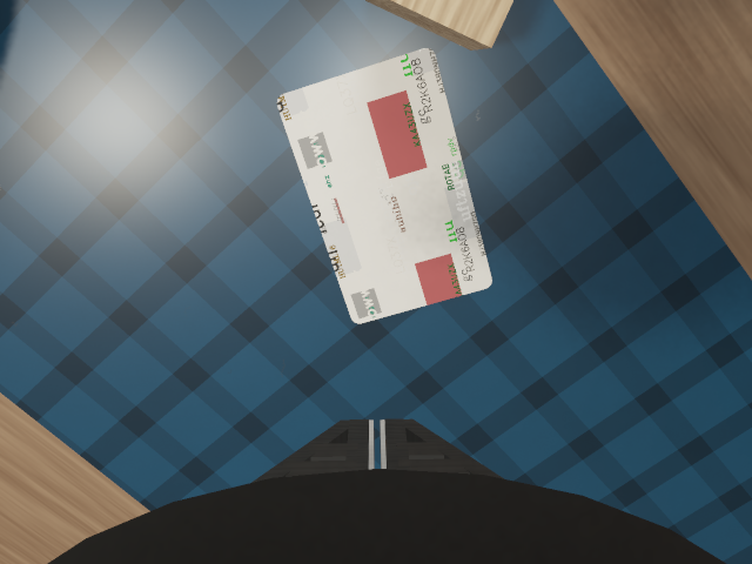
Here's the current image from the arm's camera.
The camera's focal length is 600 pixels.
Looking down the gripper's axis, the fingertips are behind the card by 11.3 cm.
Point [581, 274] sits 13.7 cm from the gripper's fingertips.
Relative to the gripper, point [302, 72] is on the left.
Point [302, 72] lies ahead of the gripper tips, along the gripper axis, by 11.4 cm.
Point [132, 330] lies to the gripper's left.
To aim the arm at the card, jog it 0.5 cm to the right and 2.3 cm up.
